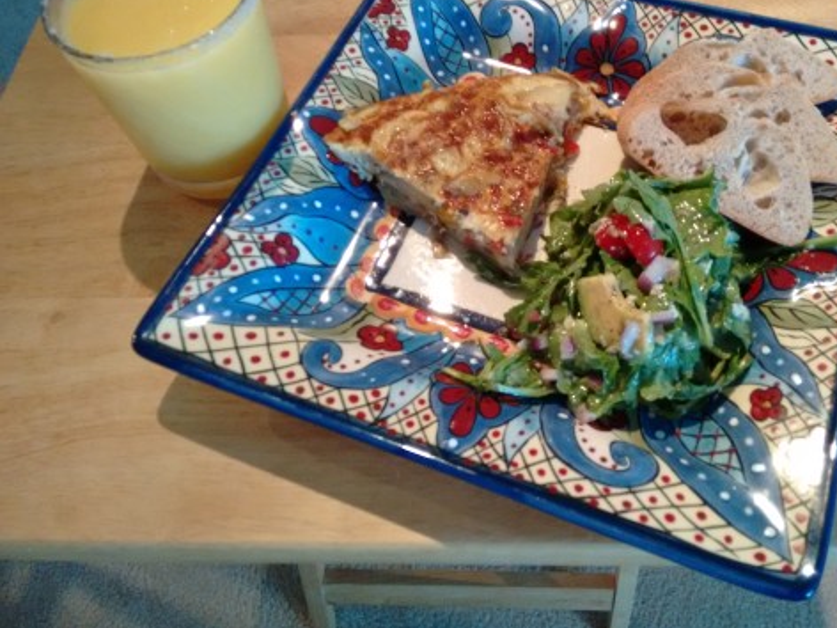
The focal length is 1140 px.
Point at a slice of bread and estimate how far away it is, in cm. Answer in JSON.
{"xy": [742, 126], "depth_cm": 47.2}
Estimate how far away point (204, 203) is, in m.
0.487
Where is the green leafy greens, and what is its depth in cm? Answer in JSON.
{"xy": [628, 306], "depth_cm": 40.5}
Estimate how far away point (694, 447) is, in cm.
39.2
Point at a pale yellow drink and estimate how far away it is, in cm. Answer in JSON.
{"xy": [176, 50], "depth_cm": 41.6}
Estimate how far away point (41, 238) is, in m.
0.476
